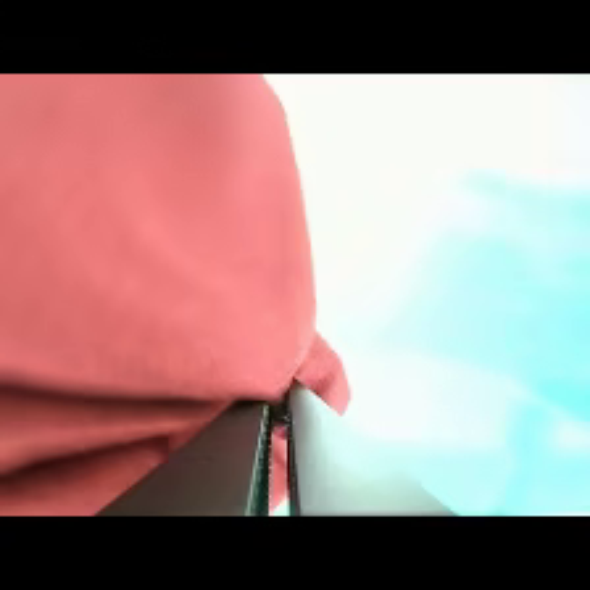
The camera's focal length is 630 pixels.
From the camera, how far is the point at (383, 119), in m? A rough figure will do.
Approximately 0.30 metres.
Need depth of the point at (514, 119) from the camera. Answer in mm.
It's 328 millimetres away.
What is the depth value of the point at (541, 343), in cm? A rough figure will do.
I'd say 39 centimetres.
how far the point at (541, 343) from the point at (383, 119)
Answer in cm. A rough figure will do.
Approximately 18 centimetres.
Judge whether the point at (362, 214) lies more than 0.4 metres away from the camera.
No.
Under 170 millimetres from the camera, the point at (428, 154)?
No.
